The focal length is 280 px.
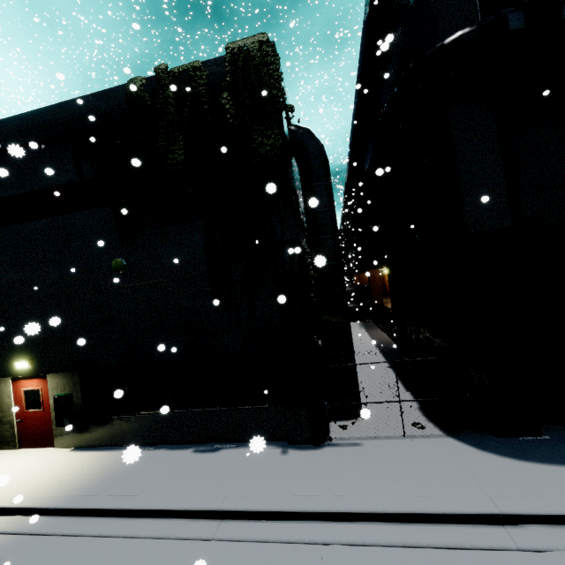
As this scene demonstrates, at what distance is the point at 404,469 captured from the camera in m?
6.09

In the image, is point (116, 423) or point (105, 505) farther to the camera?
point (116, 423)

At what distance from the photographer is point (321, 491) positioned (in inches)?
226

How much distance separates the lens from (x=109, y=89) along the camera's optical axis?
858 cm

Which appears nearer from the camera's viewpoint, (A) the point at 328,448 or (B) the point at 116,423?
(A) the point at 328,448

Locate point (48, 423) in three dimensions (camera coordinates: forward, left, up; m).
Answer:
(9.26, 7.65, -4.61)

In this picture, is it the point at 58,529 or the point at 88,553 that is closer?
the point at 88,553

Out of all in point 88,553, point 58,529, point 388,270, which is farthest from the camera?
point 388,270

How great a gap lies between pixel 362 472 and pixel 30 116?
14.0 metres

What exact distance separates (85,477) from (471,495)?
892cm

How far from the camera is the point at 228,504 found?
18.6 feet

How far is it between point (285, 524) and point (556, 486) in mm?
4970

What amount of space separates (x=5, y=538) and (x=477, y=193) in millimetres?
12960

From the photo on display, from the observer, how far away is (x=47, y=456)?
8672 millimetres

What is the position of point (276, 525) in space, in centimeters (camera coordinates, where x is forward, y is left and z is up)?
(527, 11, -454)

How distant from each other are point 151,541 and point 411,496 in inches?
196

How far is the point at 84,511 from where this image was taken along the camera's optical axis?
616 cm

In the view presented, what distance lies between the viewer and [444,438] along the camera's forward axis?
7.01 m

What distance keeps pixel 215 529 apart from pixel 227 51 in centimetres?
1135

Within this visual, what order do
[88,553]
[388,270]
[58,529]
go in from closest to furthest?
[88,553] → [58,529] → [388,270]

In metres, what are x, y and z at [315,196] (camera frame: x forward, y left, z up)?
(8.73, -1.02, 2.66)

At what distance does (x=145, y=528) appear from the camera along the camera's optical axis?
5621 mm

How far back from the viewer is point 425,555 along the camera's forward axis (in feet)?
14.5
